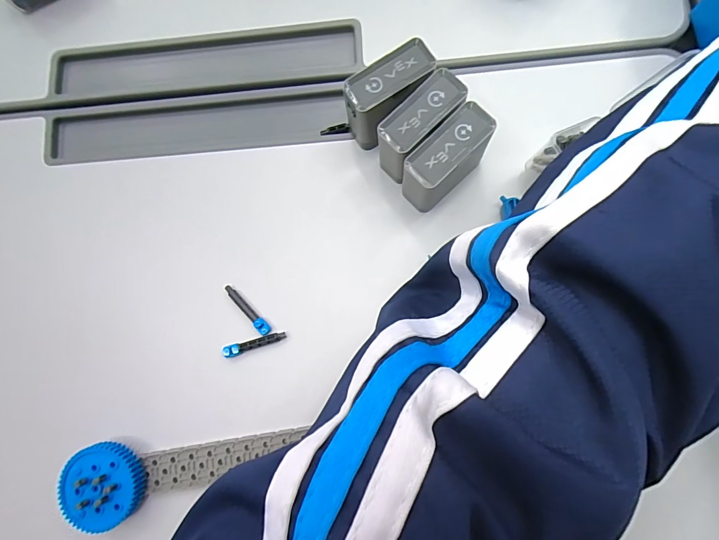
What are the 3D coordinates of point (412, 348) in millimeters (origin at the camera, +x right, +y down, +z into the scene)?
(15, 22, 108)

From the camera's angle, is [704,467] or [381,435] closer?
[381,435]

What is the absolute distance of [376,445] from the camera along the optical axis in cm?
8.4

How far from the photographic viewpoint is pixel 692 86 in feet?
0.495

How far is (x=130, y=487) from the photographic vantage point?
0.243 m

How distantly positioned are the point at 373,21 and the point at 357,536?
0.315 meters

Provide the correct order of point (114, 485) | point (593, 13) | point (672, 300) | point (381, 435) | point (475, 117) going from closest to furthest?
point (381, 435), point (672, 300), point (475, 117), point (114, 485), point (593, 13)

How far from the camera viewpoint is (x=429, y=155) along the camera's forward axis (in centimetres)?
21.8

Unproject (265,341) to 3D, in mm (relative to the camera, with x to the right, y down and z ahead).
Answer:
(-63, 48, 259)

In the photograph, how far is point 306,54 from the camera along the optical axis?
0.288 metres

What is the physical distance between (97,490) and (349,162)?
10.51 inches

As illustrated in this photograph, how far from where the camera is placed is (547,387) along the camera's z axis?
0.355 feet

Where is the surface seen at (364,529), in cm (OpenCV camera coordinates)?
(0.1, 5.1, 7.6)

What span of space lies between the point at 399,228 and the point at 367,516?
206mm

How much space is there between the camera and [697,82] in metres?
0.150

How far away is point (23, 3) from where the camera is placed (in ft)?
1.000

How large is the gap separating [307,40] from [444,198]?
0.159 metres

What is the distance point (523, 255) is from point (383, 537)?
8.5 centimetres

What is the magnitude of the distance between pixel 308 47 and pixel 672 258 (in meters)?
0.275

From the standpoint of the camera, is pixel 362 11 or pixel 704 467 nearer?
pixel 704 467

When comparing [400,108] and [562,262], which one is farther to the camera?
[400,108]

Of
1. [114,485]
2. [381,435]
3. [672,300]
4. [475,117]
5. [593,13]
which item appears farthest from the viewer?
[593,13]

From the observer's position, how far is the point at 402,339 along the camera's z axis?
0.113m
